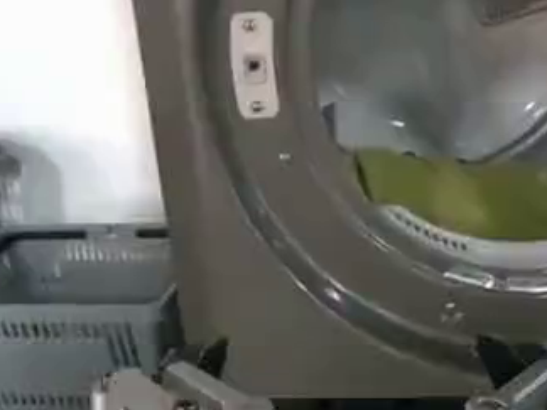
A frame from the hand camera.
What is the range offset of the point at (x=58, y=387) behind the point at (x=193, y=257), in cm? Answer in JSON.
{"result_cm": 2.1}
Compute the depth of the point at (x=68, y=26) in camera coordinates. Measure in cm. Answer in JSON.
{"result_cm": 6.8}
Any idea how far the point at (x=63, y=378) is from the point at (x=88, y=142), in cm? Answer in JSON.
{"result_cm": 3.3}
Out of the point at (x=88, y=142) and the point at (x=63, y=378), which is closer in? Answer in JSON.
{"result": "point at (x=63, y=378)"}
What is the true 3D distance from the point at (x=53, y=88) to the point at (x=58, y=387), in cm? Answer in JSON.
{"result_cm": 3.8}
